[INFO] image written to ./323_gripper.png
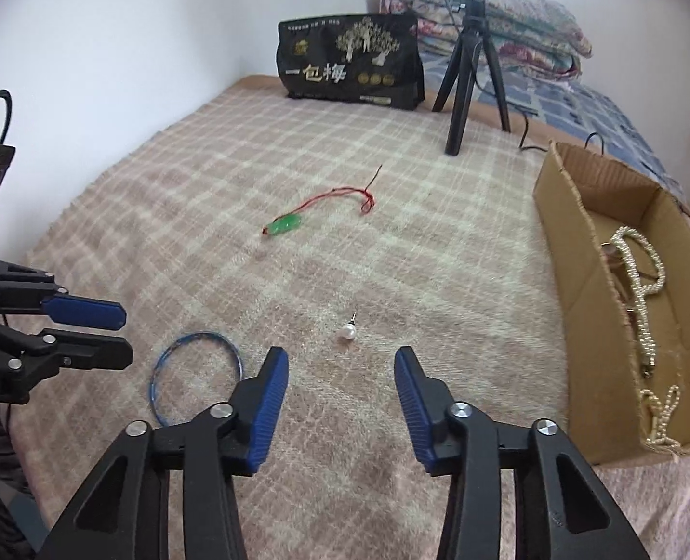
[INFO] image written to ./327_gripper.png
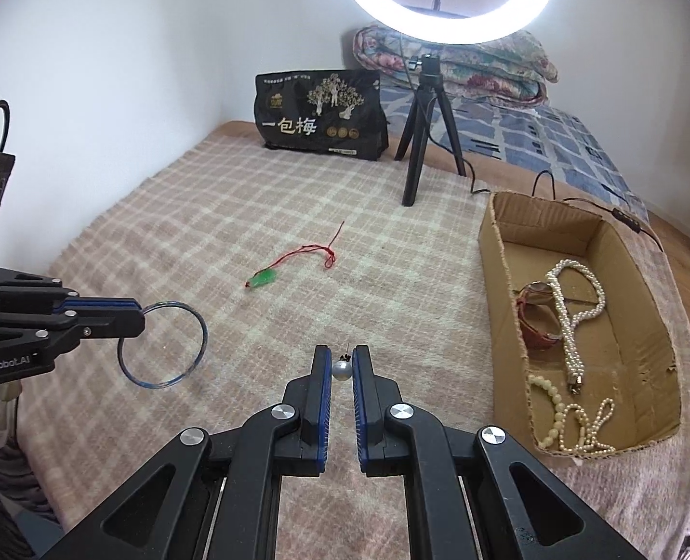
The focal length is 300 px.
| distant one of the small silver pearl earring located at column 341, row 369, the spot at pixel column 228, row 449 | small silver pearl earring located at column 341, row 369 |
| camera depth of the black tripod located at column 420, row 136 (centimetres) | 33.6 |
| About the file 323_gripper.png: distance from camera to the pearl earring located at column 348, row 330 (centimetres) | 16.8 |
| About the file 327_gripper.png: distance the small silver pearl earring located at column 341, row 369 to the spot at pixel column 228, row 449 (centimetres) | 6.1 |
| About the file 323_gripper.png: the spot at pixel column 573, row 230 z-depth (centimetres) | 15.1 |
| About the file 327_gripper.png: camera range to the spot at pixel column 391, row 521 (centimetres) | 14.1 |
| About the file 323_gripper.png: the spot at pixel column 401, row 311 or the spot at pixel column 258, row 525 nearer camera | spot at pixel column 258, row 525 |
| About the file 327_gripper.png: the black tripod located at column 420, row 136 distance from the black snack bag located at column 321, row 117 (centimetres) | 18.6 |
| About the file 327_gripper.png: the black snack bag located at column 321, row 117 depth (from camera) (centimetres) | 43.3 |
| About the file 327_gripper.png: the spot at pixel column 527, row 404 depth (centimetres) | 12.9 |
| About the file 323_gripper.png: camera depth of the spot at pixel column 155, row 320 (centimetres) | 18.5 |
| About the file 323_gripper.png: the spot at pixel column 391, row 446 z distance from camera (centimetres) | 13.0 |
